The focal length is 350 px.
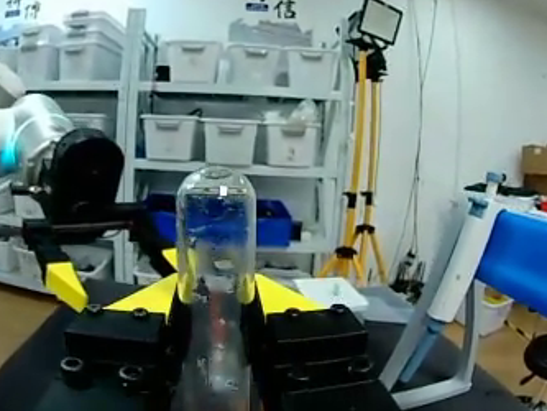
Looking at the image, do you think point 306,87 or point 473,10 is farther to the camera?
point 473,10

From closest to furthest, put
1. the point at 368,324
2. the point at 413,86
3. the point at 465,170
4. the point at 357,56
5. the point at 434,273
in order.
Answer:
1. the point at 434,273
2. the point at 368,324
3. the point at 357,56
4. the point at 413,86
5. the point at 465,170

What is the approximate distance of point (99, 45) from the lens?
1.616 metres

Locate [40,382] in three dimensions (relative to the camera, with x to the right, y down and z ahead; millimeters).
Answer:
(-284, 247, 333)

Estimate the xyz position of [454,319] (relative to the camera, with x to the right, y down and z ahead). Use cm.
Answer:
(122.2, 79.4, 201.3)

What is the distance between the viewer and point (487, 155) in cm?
263.8

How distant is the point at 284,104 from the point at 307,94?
0.975 ft

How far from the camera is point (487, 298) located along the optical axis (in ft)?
5.961

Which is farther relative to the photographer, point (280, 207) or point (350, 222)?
point (280, 207)

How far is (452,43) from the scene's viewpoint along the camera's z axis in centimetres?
243.7

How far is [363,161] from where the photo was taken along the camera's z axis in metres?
2.352

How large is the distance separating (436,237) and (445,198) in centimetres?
32.7

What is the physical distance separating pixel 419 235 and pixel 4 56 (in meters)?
3.238

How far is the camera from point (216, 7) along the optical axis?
83.36 inches

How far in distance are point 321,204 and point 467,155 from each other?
1411 millimetres

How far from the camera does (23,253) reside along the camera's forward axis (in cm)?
170.0

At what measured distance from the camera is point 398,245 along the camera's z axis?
8.485 ft

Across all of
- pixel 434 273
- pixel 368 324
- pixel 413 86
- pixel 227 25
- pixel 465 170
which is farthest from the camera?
pixel 465 170

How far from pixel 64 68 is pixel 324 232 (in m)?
1.839

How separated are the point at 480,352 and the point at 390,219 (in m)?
1.240

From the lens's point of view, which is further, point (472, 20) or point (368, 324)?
point (472, 20)

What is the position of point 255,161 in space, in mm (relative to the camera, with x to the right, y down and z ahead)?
(-96, -233, 1847)

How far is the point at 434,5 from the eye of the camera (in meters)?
2.339
